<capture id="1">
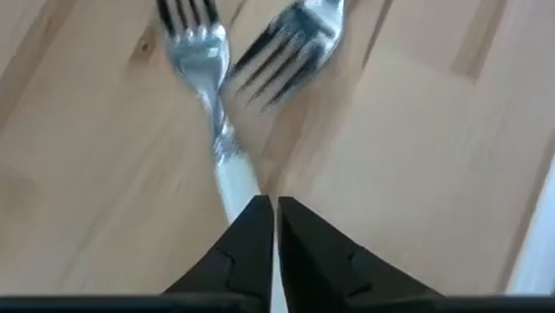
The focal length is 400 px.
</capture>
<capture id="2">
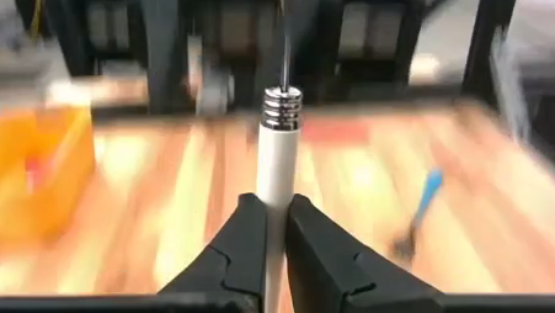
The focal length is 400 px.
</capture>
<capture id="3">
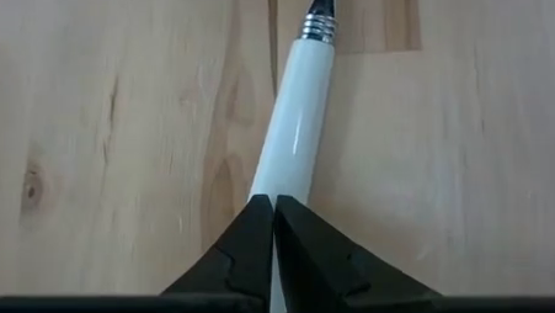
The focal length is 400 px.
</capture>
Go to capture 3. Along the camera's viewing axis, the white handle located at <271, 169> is 4 inches out.
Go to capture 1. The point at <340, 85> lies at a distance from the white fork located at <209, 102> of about 2 inches.
